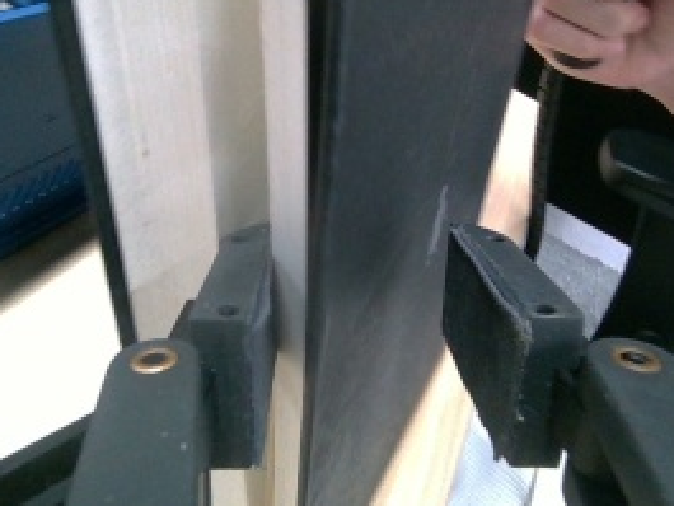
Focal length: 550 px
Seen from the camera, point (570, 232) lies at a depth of 1.516 meters.
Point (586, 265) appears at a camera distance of 1.503 meters.
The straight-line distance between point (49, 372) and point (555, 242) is 1.510 meters.
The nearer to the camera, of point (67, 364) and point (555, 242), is point (67, 364).
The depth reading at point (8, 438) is 0.172 meters.
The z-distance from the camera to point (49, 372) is 0.191 meters.
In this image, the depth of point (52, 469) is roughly 0.062 meters.
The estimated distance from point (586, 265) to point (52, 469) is 1.600 meters.
